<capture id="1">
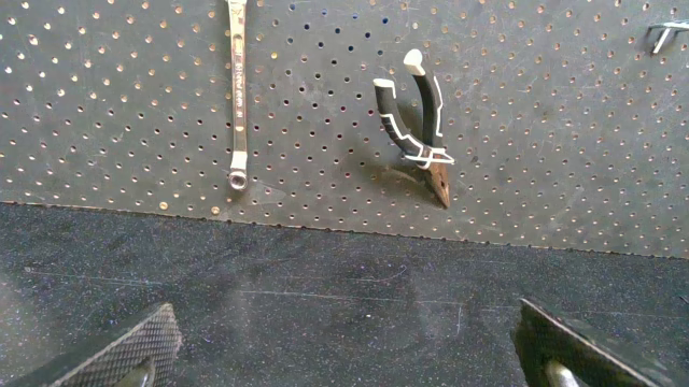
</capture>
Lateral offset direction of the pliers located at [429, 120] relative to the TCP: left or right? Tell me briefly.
Right, that's it.
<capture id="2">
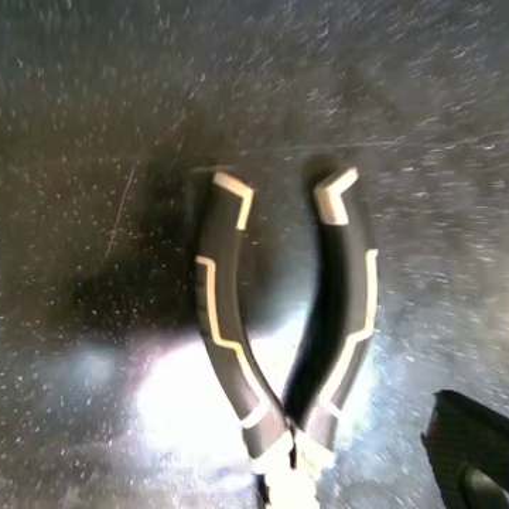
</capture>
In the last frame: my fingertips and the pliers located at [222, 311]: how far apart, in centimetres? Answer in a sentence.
I estimate 4.8 centimeters.
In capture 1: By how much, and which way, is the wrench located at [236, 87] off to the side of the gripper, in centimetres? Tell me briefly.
About 10.3 centimeters left.
